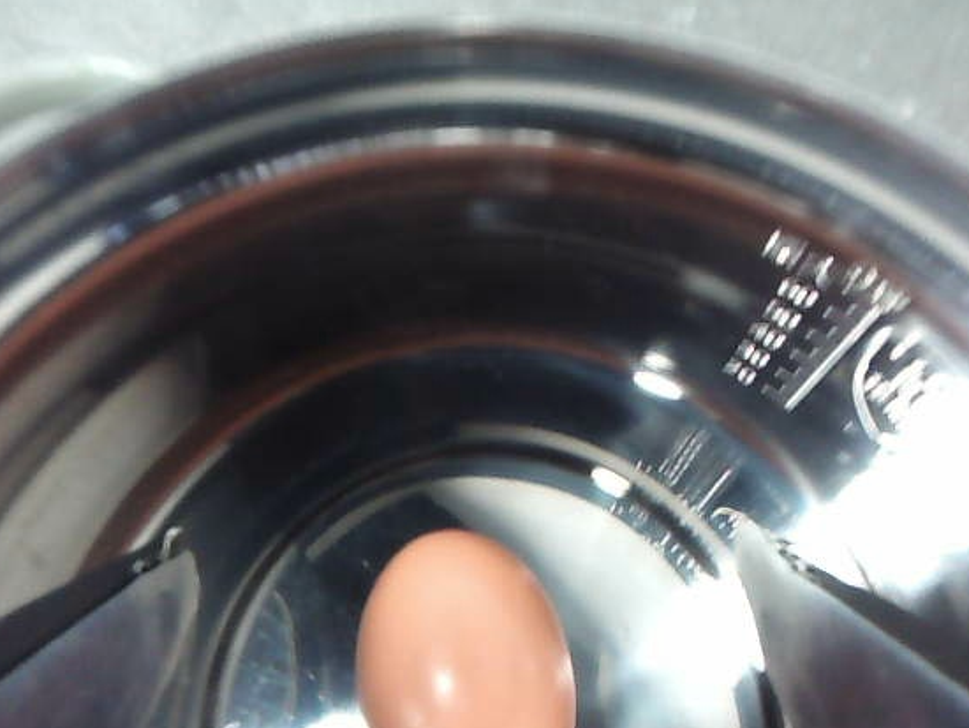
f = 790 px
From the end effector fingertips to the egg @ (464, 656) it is 22 mm.
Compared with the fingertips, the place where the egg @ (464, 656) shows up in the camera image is lower.
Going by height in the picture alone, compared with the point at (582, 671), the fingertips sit higher.
